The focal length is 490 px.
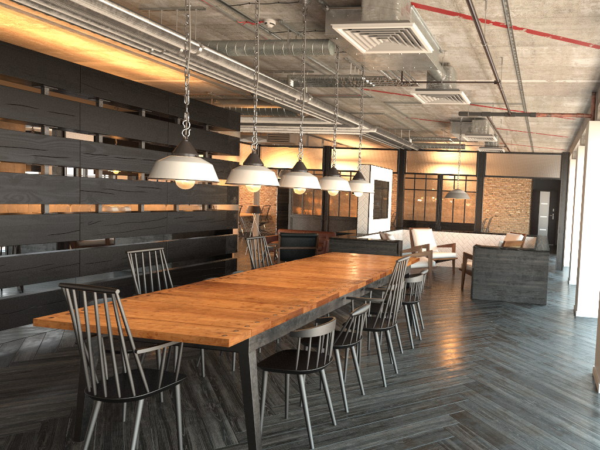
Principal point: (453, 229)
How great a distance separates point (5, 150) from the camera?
4406mm

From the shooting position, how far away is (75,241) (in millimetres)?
5176

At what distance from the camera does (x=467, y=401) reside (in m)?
3.69

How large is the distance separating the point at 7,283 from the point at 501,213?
43.5ft

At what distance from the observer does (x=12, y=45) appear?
4.41 metres

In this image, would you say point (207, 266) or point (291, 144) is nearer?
point (207, 266)

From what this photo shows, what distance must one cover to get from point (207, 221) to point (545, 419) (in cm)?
581

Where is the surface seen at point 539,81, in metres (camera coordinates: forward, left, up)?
(6.31, -1.09, 1.92)

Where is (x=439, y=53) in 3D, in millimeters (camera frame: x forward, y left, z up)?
(5298, 174, 1916)

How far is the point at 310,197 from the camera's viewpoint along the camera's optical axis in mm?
13618

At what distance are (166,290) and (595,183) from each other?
203 inches

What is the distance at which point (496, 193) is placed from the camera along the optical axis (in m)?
16.4

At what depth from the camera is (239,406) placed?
342cm

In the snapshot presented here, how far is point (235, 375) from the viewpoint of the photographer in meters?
4.01

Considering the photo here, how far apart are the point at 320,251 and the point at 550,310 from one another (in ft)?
20.3

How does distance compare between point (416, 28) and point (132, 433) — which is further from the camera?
point (416, 28)

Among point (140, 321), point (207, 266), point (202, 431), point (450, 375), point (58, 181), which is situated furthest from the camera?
point (207, 266)

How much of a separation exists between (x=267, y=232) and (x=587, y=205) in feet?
47.0

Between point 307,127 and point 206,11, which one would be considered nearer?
point 206,11

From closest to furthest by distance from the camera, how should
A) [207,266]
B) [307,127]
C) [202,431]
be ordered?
[202,431] < [207,266] < [307,127]

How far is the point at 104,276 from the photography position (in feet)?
18.2

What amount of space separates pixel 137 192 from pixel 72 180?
839mm

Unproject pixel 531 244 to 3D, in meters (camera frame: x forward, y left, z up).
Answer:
(10.80, -1.70, -0.33)
